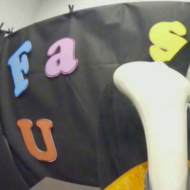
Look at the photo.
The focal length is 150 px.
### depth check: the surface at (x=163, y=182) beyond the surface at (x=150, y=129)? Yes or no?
no

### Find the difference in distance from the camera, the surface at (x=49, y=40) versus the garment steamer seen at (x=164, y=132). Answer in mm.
Something like 674 mm.

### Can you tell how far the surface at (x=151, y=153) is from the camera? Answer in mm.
Roughly 104 mm from the viewpoint.

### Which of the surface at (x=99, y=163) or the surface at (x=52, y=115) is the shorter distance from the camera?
The surface at (x=99, y=163) is in front.

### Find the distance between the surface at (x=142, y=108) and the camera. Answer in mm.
121 mm from the camera.

